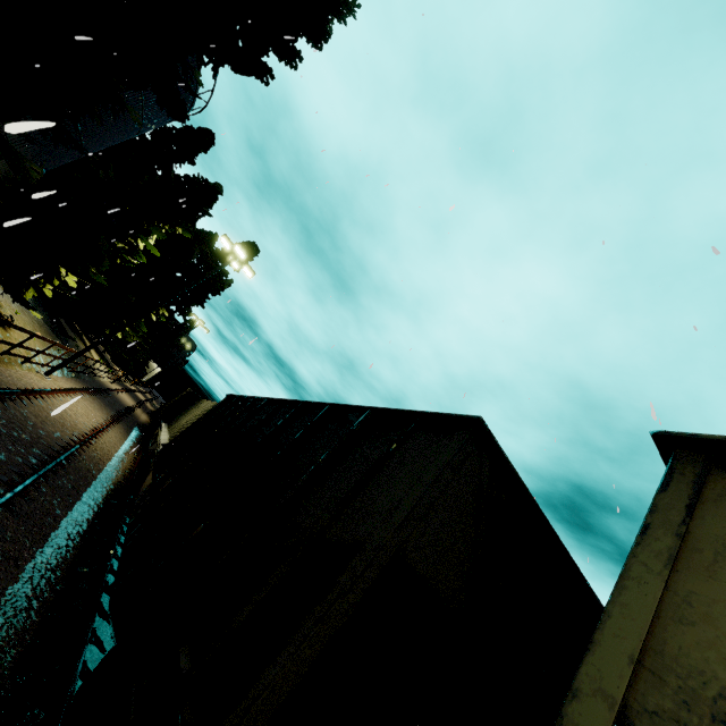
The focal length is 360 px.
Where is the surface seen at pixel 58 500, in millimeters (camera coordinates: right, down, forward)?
(-6362, 2879, 7582)

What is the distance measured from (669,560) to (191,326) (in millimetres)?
72475

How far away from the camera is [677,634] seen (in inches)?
47.3

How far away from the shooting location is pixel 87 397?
18625 mm

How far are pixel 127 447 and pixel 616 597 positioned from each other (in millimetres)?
20782

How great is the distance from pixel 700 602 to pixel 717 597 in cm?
5

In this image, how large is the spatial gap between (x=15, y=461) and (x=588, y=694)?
32.0ft

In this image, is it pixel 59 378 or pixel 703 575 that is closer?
pixel 703 575

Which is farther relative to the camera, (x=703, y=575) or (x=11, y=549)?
(x=11, y=549)

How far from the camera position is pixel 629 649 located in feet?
4.04

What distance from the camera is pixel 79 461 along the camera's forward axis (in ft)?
33.9

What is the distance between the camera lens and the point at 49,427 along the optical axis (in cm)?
1041

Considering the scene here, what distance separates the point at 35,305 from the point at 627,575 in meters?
28.2

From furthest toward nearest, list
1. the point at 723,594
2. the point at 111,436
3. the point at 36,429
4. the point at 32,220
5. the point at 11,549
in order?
the point at 111,436 > the point at 32,220 > the point at 36,429 > the point at 11,549 > the point at 723,594

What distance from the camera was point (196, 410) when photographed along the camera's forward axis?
736 inches

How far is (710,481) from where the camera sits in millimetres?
1521

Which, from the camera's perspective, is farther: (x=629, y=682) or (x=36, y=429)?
(x=36, y=429)

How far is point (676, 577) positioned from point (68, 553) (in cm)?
851

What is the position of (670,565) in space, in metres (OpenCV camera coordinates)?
(1.15, 0.76, 1.35)

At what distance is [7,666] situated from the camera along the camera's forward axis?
12.5 ft

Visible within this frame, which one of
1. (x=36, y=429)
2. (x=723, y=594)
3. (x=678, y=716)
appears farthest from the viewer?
(x=36, y=429)

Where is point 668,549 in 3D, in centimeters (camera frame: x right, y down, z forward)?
(118, 72, 140)

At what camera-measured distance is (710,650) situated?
1130 mm
